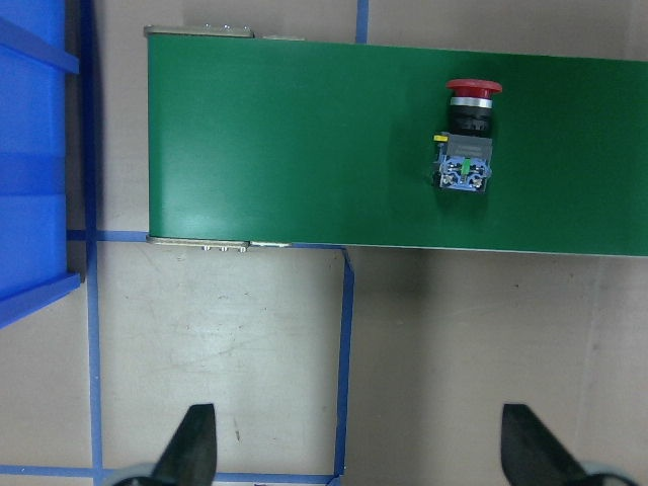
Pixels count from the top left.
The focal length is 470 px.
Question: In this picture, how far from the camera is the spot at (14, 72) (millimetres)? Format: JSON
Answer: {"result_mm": 329}

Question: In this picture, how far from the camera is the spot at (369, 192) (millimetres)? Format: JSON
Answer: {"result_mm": 362}

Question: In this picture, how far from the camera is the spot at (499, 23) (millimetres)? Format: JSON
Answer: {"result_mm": 413}

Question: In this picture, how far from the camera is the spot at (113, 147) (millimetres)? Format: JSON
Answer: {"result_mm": 422}

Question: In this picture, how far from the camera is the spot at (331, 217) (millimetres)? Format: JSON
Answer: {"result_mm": 364}

